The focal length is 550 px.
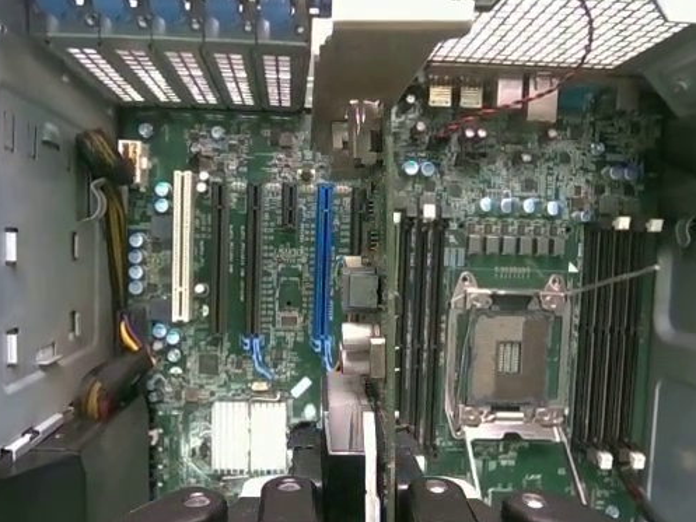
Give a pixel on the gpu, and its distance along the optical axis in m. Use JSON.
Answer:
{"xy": [346, 500], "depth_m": 0.115}

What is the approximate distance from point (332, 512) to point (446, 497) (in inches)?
0.99

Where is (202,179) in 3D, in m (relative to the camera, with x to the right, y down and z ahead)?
(-0.085, -0.047, 0.318)

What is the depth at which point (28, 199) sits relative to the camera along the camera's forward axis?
0.704 feet

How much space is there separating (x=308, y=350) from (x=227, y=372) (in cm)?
5.0

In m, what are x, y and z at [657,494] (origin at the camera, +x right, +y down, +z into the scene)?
(0.192, 0.145, 0.343)

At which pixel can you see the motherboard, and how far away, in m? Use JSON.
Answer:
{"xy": [265, 223], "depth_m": 0.327}

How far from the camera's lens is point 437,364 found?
337 millimetres

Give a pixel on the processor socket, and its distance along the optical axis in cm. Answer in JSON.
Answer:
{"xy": [504, 354], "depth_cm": 34.1}

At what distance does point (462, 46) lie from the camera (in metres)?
0.278

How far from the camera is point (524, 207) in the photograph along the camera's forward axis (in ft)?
1.102

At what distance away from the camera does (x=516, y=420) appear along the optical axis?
33.7 centimetres

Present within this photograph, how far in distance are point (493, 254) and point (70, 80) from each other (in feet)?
0.813

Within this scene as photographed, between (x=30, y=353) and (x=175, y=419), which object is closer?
(x=30, y=353)

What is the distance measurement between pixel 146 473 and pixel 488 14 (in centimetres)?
29.0

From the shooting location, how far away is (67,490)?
0.670ft

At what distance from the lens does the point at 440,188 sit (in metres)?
0.337

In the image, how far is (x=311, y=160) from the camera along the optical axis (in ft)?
1.080

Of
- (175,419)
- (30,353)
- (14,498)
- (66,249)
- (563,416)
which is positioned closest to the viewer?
(14,498)

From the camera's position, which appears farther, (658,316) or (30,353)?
(658,316)
